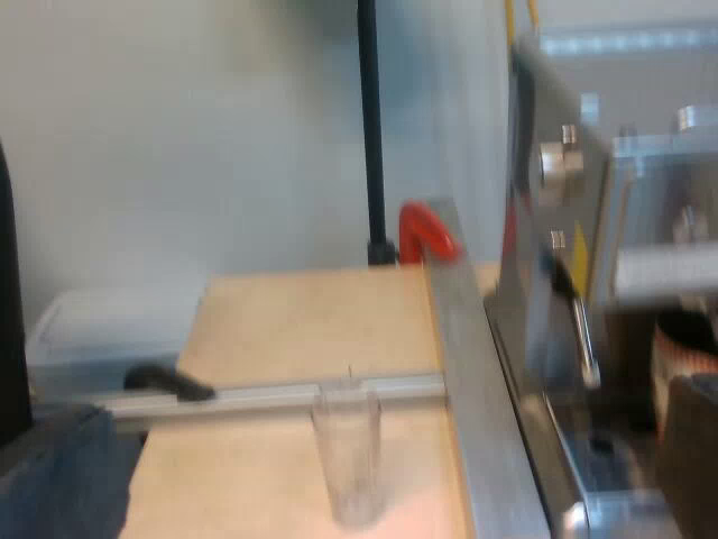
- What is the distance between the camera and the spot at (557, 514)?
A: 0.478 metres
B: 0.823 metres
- A: 0.478 metres
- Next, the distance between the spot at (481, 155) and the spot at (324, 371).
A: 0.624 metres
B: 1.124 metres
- A: 0.624 metres
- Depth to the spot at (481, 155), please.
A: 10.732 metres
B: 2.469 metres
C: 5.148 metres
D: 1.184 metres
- D: 1.184 metres
